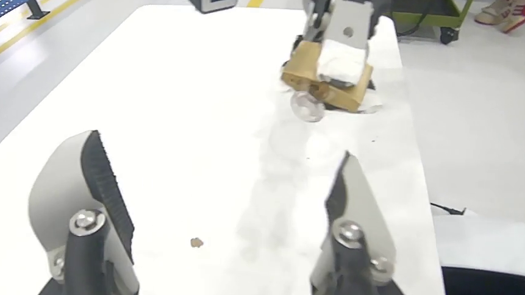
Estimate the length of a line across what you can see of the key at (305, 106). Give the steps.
Physical size ≈ 2.0 cm
Endpoints: (292, 96), (321, 119)
Size in the image = √((321 - 292)² + (119 - 96)²) = 37 px
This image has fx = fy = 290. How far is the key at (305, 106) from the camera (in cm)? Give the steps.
Distance from the camera = focal length · physical size / size in the image = 290 · 2.0 / 37 = 15.7 cm
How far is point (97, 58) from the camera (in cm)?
57.3
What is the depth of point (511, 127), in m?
1.216
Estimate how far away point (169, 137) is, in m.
0.418
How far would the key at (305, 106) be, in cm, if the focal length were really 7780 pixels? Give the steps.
Distance from the camera = focal length · physical size / size in the image = 7780 · 2.0 / 37 = 420.5 cm
